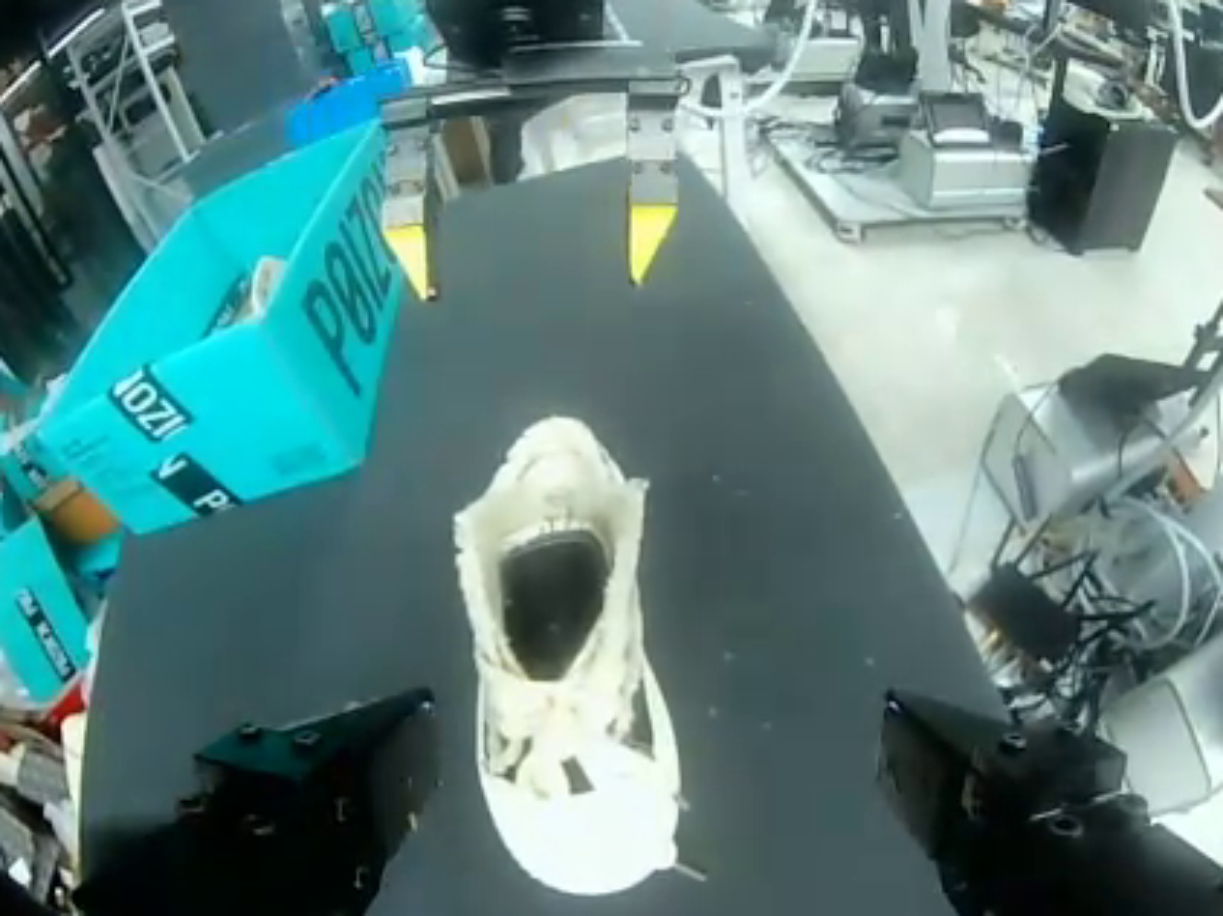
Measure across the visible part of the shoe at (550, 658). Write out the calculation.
Actual size ~ 7.2 cm
Endpoints: (477, 667), (644, 647)
Size in the image = sqrt((644 - 477)**2 + (667 - 647)**2) = 168 px
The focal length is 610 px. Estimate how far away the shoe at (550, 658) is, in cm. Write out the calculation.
Distance from the camera = focal length * actual size / size in the image = 610 * 7.2 / 168 = 26.1 cm
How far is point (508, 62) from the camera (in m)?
0.22
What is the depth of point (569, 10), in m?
0.19
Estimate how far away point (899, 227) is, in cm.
171.3
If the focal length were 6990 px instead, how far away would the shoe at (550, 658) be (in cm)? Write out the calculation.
Distance from the camera = focal length * actual size / size in the image = 6990 * 7.2 / 168 = 299.6 cm
